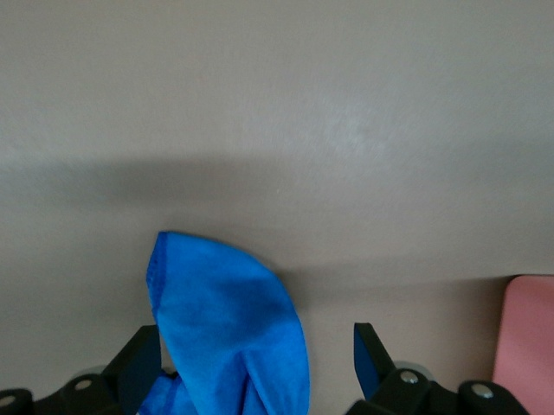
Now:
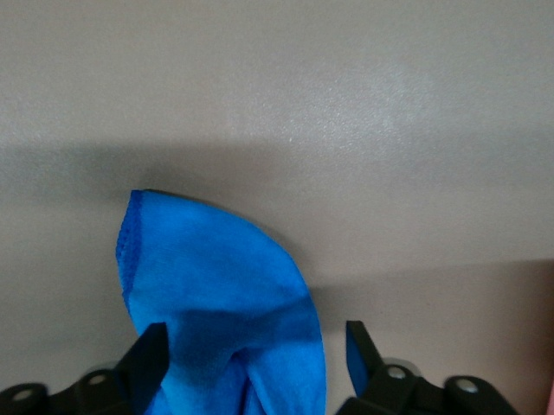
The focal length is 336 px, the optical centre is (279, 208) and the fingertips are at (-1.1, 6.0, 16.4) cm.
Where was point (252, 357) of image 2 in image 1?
[250, 357]
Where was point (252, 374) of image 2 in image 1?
[250, 370]
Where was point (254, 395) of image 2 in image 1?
[252, 386]
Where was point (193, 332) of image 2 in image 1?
[206, 338]
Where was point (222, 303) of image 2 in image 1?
[228, 316]
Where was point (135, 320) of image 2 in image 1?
[162, 330]
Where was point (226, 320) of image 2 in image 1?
[230, 329]
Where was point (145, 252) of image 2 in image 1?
[169, 278]
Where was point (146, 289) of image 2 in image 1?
[170, 306]
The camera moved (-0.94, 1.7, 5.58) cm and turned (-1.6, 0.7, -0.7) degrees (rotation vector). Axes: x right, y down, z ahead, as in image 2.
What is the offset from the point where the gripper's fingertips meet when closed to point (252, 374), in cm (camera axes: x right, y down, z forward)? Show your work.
Match in image 1: (250, 370)
Lens distortion: small
Corrected for the turn = (250, 370) rotated by (1.6, -0.7, 0.7) degrees = (244, 358)
Parallax in y = 358 - 374 = -16 px
Pixels from centre = 358 - 208 = 150 px
Depth = (focal length · move down - pixels from centre · move ahead) / parallax = (336 · 1.7 - 150 · 5.58) / (-16) = (571.2 - 837) / (-16) = -265.8 / (-16) = 16.6 cm
Right of the camera = (x - centre x) · depth / focal length = (252 - 279) · 16.6 / 336 = -1.3 cm
Down from the camera = (y - centre y) · depth / focal length = (374 - 208) · 16.6 / 336 = 8.2 cm
Offset = (right, down, depth) - fingertips = (-1.3, 8.2, 16.6) - (-1.1, 6.0, 16.4) = (-0.2, 2.2, 0.2) cm
Between the fingers? no
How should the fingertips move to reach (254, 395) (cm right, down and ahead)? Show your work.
Match in image 1: (252, 386)
Lens distortion: small
Corrected for the turn = (252, 386) rotated by (1.6, -0.7, 0.7) degrees = (246, 374)
Parallax in y = 374 - 395 = -21 px
Pixels from centre = 374 - 208 = 166 px
Depth = (focal length · move down - pixels from centre · move ahead) / parallax = (336 · 1.7 - 166 · 5.58) / (-21) = (571.2 - 926.28) / (-21) = -355.08 / (-21) = 16.9 cm
Right of the camera = (x - centre x) · depth / focal length = (254 - 279) · 16.9 / 336 = -1.3 cm
Down from the camera = (y - centre y) · depth / focal length = (395 - 208) · 16.9 / 336 = 9.4 cm
Offset = (right, down, depth) - fingertips = (-1.3, 9.4, 16.9) - (-1.1, 6.0, 16.4) = (-0.2, 3.4, 0.5) cm
Between the fingers? no
